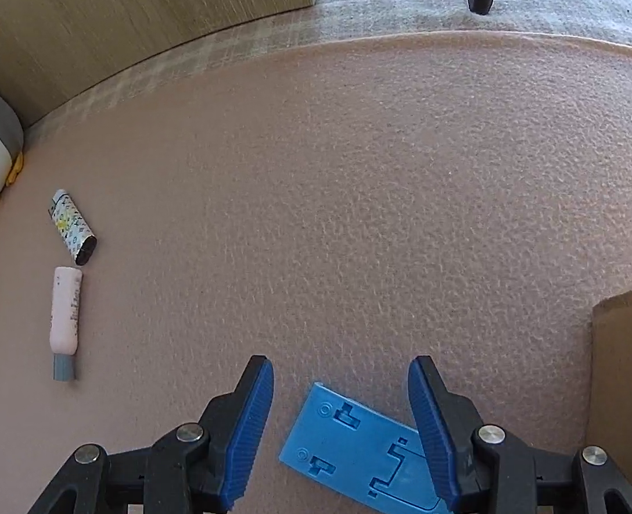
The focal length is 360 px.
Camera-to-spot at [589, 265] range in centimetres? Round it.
11
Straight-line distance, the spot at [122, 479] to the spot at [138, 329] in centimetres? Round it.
12
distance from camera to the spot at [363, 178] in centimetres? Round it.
16
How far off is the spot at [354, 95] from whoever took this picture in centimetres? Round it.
17
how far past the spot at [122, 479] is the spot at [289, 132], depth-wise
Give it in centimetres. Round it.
11
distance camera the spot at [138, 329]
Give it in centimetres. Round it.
17
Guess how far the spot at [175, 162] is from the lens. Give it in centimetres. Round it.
20
